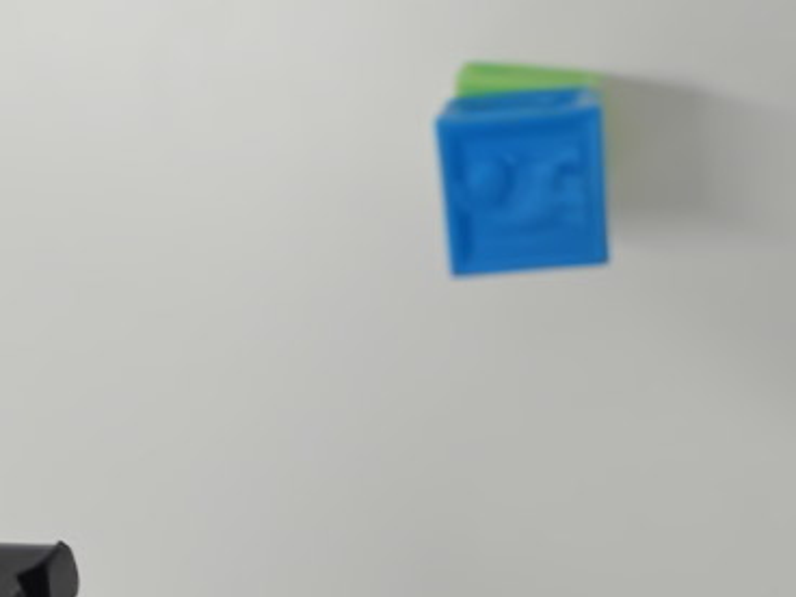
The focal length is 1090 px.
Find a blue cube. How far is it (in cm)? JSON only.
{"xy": [522, 152], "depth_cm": 35.6}
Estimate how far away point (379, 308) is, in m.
0.476
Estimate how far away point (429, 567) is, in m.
0.512
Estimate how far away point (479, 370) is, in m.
0.484
